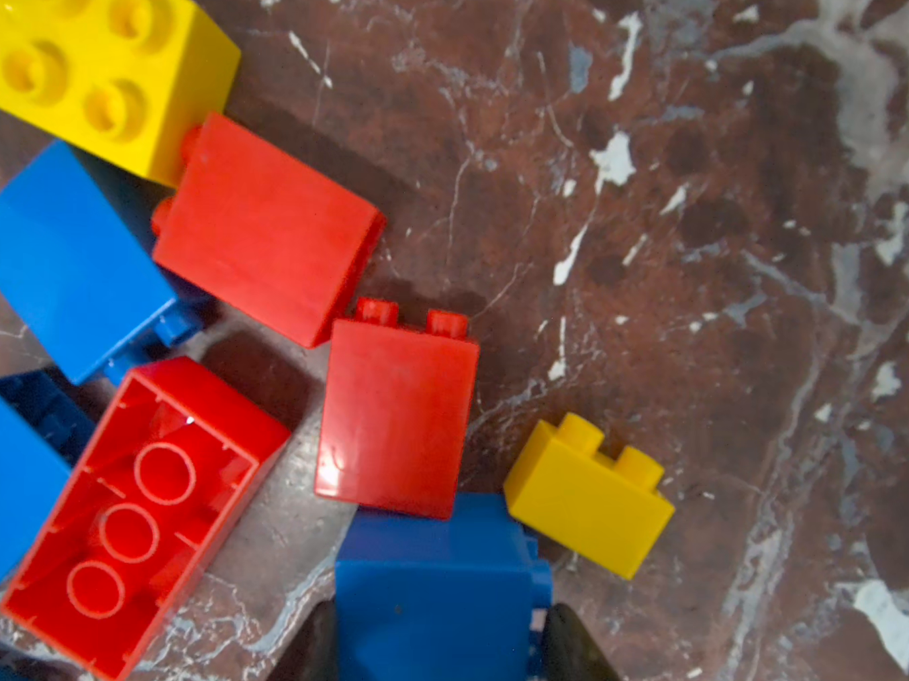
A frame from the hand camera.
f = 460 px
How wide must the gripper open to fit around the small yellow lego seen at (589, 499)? 2.1 cm.
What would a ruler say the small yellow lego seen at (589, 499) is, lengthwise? 3.4 cm.
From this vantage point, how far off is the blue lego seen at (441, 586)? 8.7 cm.
